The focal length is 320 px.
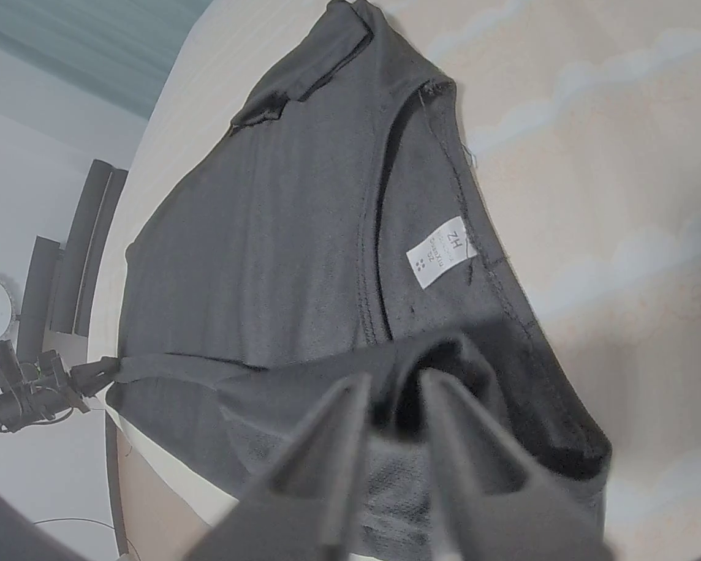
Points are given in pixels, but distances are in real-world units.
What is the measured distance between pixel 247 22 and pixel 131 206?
50.2 cm

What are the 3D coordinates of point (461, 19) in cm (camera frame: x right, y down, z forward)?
(6.5, -15.5, 14.3)

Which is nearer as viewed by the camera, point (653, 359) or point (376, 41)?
point (653, 359)

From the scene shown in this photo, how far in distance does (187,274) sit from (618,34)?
374 mm

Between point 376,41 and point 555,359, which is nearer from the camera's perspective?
point 555,359

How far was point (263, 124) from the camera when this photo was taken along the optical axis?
0.27 m

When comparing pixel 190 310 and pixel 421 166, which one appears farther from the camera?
pixel 190 310

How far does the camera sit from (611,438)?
8.2cm

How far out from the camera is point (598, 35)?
0.09 meters

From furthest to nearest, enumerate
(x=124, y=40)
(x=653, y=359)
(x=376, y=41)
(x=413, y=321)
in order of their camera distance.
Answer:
(x=124, y=40), (x=376, y=41), (x=413, y=321), (x=653, y=359)

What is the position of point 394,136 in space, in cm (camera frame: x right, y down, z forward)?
(2.3, -7.6, 15.7)

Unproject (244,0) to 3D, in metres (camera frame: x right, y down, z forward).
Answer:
(-0.263, -0.609, 0.530)

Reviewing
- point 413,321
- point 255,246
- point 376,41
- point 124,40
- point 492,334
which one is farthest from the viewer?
point 124,40

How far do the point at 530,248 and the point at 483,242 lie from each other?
2.0cm

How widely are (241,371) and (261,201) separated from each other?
124mm

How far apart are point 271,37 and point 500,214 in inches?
15.39

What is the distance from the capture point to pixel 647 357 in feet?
0.26

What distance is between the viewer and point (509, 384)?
0.344 ft

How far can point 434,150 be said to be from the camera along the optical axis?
0.14 meters

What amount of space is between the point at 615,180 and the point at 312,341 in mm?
160

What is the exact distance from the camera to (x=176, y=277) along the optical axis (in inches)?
12.72

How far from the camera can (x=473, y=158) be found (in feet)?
0.43

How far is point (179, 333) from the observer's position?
0.29 meters
